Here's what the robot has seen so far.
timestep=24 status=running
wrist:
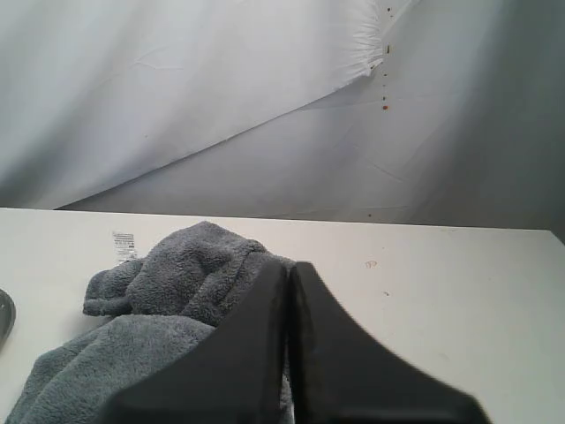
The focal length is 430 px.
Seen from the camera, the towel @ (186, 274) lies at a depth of forty-three centimetres.
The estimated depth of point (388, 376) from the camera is six centimetres.
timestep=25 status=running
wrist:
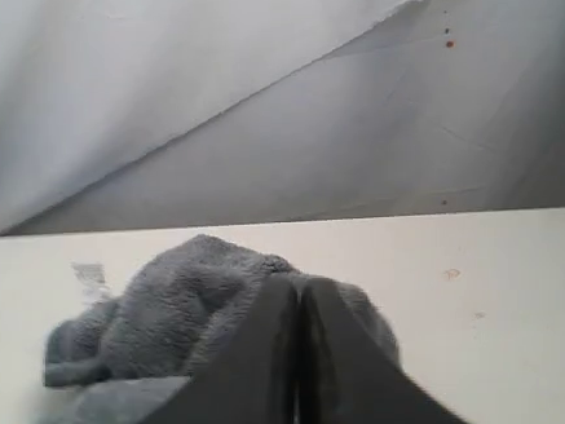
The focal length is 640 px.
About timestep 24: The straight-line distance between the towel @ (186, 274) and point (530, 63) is seventy-five centimetres.
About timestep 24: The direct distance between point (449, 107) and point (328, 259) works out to forty-six centimetres.
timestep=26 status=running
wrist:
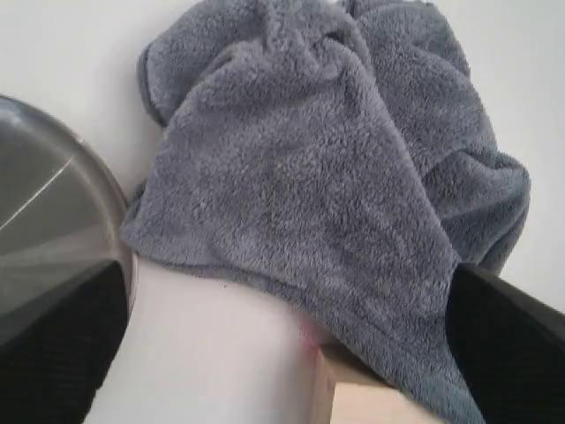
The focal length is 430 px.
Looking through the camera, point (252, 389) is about thirty-two centimetres away.
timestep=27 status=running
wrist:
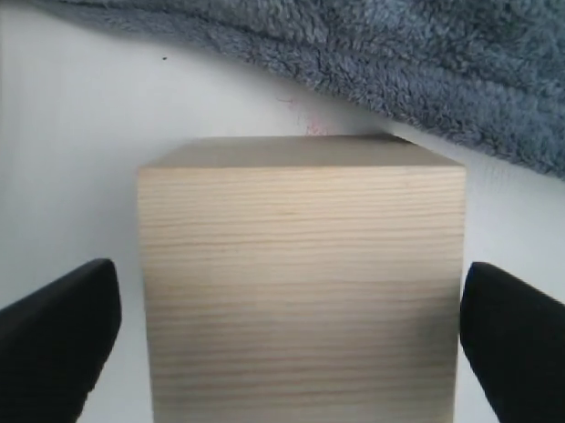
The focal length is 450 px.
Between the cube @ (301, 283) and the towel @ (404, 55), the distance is seven centimetres.
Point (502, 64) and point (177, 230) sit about ten centimetres from each other.
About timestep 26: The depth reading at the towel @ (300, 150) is twenty-four centimetres.
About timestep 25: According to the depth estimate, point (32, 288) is sixty-six centimetres from the camera.
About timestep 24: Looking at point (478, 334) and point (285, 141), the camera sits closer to point (478, 334).
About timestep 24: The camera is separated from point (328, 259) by sixty centimetres.
